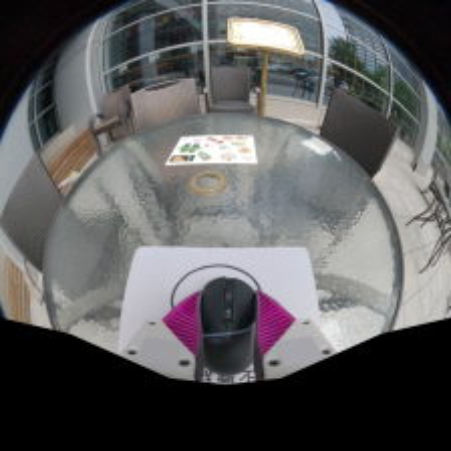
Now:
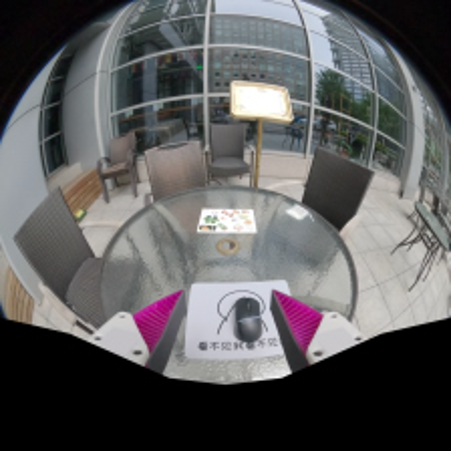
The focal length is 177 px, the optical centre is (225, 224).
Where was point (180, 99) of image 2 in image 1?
[177, 48]
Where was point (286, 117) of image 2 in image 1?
[296, 50]
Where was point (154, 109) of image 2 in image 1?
[149, 61]
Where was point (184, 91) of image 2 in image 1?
[181, 41]
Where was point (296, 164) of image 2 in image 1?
[308, 112]
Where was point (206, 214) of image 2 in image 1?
[184, 142]
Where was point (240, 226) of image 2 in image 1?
[232, 155]
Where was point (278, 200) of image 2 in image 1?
[290, 130]
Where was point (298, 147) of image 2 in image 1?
[310, 99]
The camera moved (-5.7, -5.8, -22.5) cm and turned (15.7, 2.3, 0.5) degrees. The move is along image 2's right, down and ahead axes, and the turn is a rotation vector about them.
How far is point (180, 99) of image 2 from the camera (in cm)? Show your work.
Same point in image 1: (177, 48)
Lens distortion: too large to triangulate
Depth by eye ≈ 226.3 cm
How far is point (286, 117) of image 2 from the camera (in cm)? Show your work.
Same point in image 1: (296, 50)
Lens distortion: too large to triangulate
Depth by eye ≈ 99.0 cm
